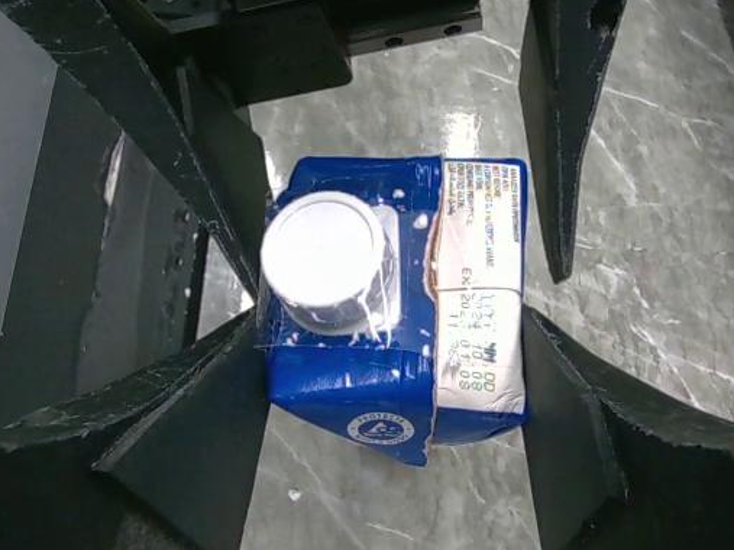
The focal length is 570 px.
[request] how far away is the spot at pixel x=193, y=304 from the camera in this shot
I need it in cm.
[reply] about 39.8 cm
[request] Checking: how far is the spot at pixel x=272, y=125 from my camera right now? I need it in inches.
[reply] about 16.9 in
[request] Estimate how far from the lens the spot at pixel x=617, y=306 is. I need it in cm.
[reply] about 39.6 cm
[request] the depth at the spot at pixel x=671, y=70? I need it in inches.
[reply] about 17.3 in
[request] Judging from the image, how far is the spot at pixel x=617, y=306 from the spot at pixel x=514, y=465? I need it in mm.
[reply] about 134 mm
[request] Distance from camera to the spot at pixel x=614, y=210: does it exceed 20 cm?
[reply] yes
